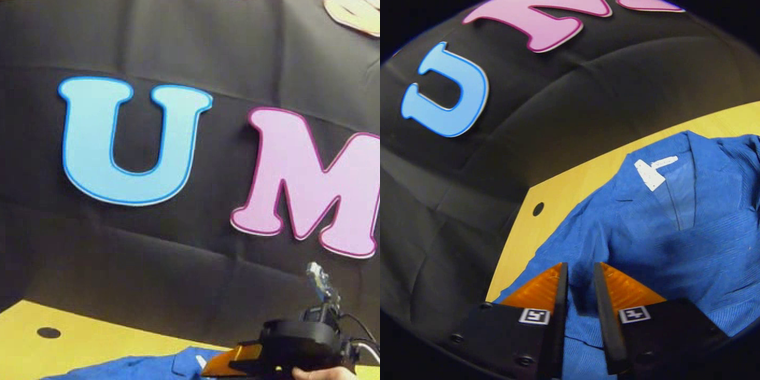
Please tell me the depth of the spot at pixel (284, 119) as seen from the camera. [centimetres] Tell me briefly. I'd say 69.5 cm.
Estimate depth: the spot at pixel (348, 267). [centimetres] Tell me briefly. It's 70.1 cm away.
What is the depth value of the spot at pixel (307, 132) in centimetres? Tell me briefly. I'd say 69.4 cm.
i need the depth for the spot at pixel (200, 171)
[centimetres] Tell me briefly. About 70.7 cm.
